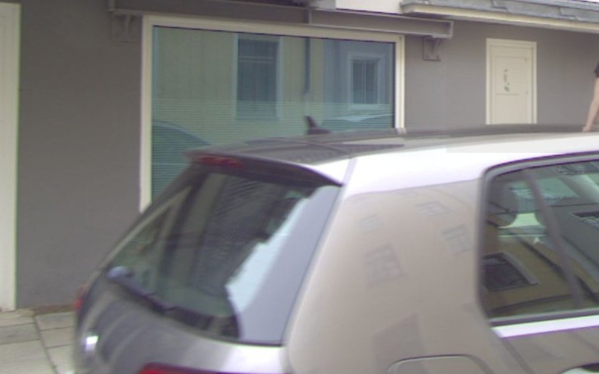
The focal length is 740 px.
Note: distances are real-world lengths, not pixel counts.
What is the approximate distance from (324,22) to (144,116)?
1.67m

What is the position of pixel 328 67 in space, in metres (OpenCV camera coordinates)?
(0.27, -1.03, 6.61)

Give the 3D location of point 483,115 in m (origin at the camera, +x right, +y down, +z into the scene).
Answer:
(1.86, -0.69, 7.30)

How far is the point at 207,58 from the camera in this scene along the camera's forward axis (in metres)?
6.14

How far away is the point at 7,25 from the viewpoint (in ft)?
17.1

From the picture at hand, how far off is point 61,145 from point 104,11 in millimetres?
966

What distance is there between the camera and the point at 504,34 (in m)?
7.15

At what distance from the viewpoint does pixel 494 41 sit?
708 cm

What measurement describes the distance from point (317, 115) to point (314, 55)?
523 millimetres

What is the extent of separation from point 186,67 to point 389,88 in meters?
1.81

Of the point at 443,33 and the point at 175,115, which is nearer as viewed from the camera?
the point at 175,115

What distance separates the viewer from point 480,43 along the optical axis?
275 inches

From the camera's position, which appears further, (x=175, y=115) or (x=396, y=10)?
(x=396, y=10)

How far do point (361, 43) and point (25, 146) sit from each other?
9.91 ft

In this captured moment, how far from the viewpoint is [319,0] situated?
6149 millimetres

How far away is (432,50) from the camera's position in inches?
266

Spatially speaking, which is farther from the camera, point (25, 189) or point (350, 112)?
point (350, 112)

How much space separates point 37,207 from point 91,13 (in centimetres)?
138

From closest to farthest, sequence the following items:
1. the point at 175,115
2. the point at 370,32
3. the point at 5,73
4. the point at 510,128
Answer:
the point at 5,73
the point at 175,115
the point at 370,32
the point at 510,128

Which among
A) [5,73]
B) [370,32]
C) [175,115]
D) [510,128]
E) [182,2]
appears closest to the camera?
[5,73]

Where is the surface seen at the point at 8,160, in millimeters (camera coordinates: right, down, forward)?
(-1974, -192, 5269)

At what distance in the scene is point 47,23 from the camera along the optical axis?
209 inches

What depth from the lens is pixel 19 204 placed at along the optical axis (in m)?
5.36
